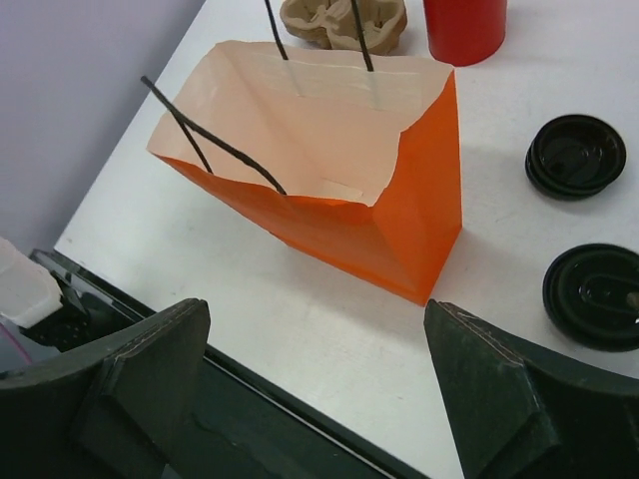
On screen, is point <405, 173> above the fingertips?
Yes.

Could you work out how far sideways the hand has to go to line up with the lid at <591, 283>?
Approximately 22.3 cm right.

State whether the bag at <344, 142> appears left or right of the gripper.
Easy: right.

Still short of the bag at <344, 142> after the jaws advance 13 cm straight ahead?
Yes.

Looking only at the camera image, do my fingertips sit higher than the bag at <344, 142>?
No.

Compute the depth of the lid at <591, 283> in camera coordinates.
I'd estimate 31.2 cm.

